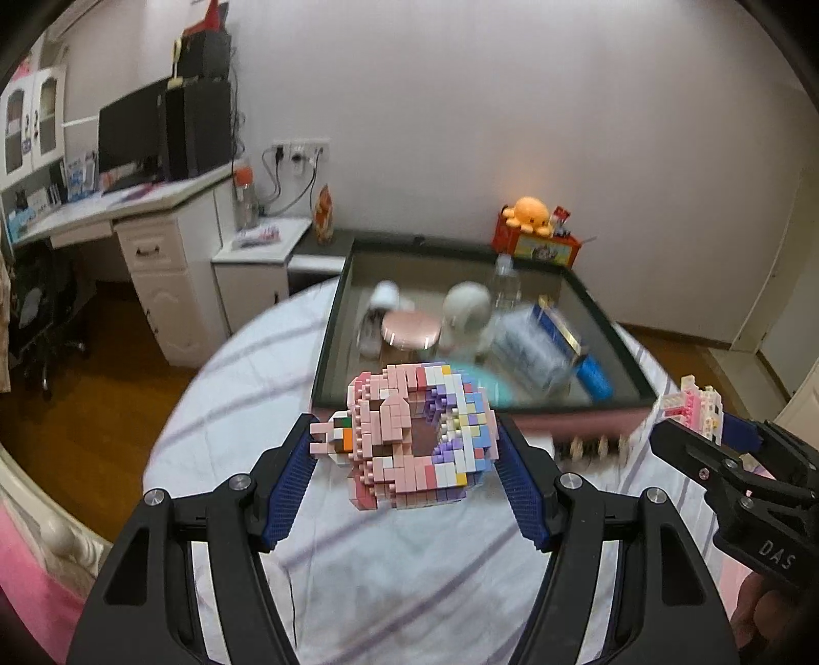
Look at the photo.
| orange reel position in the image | not in the image |
